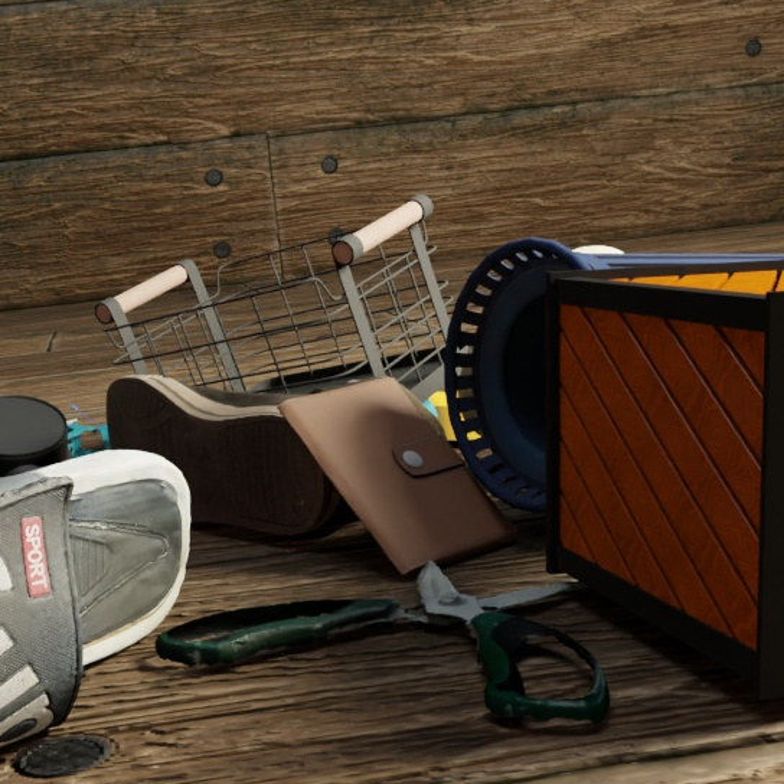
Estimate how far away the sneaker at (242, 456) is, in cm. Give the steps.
Edge pixels: (111, 445), (333, 482)
Physical size across the view: about 14.2 cm
Size in the image = sqrt((333 - 111)^2 + (482 - 445)^2) = 225 px
Focal length: about 1320 px
Distance = focal length * physical size / size in the image = 1320 * 14.2 / 225 = 83.3 cm
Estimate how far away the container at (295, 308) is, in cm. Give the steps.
Edge pixels: (118, 364), (438, 277)
Physical size across the view: about 24.1 cm
Size in the image = sqrt((438 - 118)^2 + (364 - 277)^2) = 332 px
Distance = focal length * physical size / size in the image = 1320 * 24.1 / 332 = 95.8 cm
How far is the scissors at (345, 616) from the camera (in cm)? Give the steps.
Edge pixels: (156, 636), (609, 711)
Physical size across the view: about 19.5 cm
Size in the image = sqrt((609 - 156)^2 + (711 - 636)^2) = 459 px
Distance = focal length * physical size / size in the image = 1320 * 19.5 / 459 = 56.1 cm
